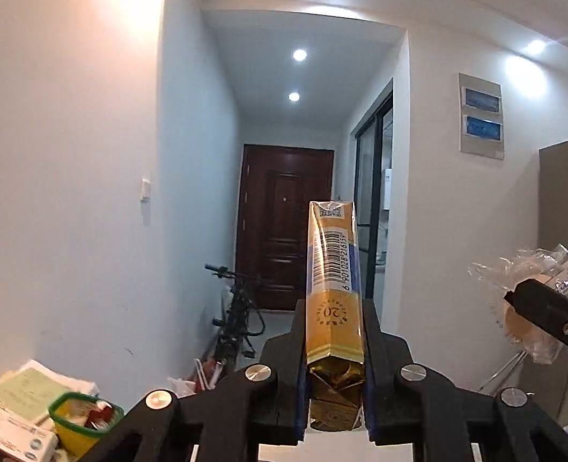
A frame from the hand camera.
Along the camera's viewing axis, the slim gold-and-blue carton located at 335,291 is 10 cm out.
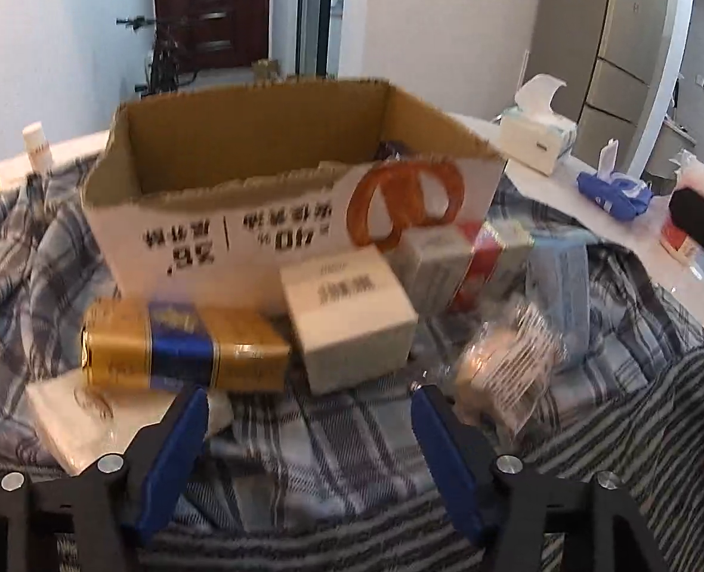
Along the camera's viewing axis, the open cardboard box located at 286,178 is 15 cm out.
